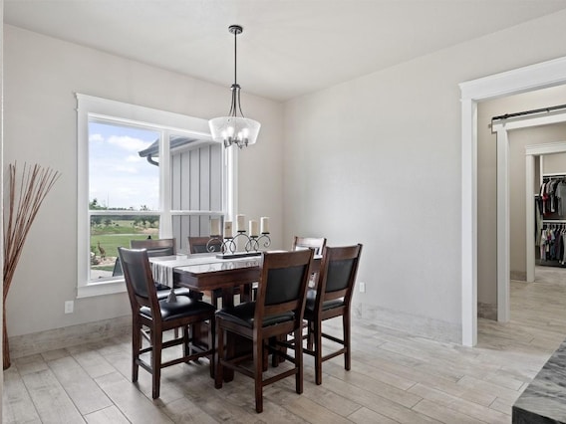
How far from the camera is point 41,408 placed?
2.44 m

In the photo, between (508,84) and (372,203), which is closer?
(508,84)

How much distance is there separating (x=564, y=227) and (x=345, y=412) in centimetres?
774

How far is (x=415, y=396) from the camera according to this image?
8.40 ft

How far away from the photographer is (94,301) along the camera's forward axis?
379cm

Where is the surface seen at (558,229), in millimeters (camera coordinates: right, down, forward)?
(5871, 372, 7728)

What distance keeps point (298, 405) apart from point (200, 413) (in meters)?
0.64

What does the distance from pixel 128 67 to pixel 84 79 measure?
0.50m

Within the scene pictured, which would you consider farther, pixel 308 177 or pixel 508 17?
pixel 308 177

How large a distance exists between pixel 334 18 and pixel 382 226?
7.58 ft

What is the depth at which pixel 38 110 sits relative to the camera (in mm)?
3484

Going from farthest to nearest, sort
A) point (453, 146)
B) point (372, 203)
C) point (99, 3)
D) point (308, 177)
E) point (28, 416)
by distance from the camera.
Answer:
point (308, 177)
point (372, 203)
point (453, 146)
point (99, 3)
point (28, 416)

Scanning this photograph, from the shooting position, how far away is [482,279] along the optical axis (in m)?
4.40

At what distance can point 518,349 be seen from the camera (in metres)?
3.41

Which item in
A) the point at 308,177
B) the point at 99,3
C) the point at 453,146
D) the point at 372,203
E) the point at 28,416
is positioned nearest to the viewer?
the point at 28,416

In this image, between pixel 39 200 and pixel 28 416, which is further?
pixel 39 200

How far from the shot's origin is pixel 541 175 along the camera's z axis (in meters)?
7.88

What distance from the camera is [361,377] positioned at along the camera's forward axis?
2865mm

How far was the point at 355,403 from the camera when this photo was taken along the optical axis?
247 centimetres

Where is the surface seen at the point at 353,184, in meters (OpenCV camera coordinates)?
(0.90, -0.35, 4.67)

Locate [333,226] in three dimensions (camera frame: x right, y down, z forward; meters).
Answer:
(0.68, 0.19, 4.91)

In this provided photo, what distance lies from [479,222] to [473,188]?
1070 mm

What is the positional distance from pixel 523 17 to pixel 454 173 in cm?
146
